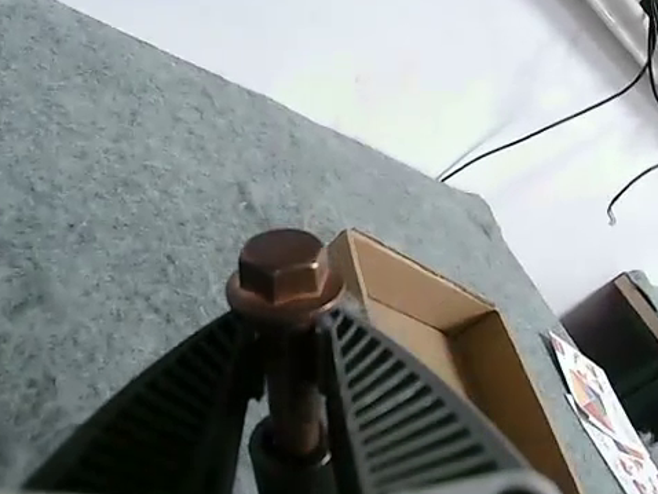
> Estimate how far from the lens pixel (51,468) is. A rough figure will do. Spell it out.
Nine centimetres.
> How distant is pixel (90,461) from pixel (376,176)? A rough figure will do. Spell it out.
Forty-one centimetres.
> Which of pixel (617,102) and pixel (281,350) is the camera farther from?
Pixel (617,102).
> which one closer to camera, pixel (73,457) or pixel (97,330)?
Pixel (73,457).
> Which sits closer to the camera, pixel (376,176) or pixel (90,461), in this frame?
Pixel (90,461).
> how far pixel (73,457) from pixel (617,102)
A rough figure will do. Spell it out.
Seventy-four centimetres.
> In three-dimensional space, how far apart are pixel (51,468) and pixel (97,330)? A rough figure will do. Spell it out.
Fifteen centimetres.
